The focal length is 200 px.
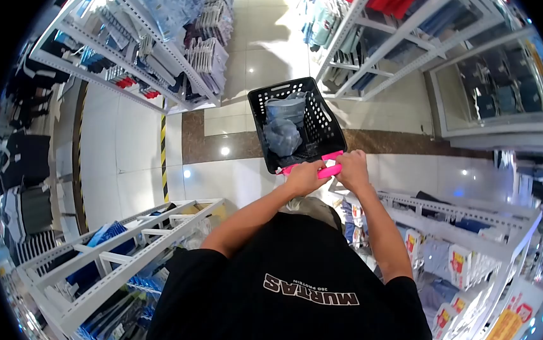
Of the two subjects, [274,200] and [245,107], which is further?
[245,107]

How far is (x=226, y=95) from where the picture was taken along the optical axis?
1.523 metres

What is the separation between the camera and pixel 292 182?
478 mm

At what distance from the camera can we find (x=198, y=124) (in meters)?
1.588

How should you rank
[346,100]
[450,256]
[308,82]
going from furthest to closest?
[346,100] > [308,82] > [450,256]

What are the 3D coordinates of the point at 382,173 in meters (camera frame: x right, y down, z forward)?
(1.021, 0.009, 1.594)

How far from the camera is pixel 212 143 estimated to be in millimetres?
1589

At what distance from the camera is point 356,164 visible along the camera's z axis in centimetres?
48.9

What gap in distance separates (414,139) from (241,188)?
180.9 centimetres

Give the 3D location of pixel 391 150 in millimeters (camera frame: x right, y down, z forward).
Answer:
(1138, -218, 1607)

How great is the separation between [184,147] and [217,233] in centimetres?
139.8

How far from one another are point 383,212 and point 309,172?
0.215 m

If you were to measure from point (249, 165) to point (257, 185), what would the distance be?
0.564ft

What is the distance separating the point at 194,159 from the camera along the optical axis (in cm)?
156.9

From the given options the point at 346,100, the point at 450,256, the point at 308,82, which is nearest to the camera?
the point at 450,256

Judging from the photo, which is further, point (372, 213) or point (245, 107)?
point (245, 107)

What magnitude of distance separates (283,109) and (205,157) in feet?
2.565

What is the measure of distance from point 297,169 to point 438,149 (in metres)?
2.263

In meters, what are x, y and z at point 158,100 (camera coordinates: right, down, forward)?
(-1.150, -0.728, 1.641)

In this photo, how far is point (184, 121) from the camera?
1.608 meters

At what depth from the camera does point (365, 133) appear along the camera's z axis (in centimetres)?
157.2

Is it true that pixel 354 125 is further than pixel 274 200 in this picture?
Yes

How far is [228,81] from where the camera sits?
1500 millimetres
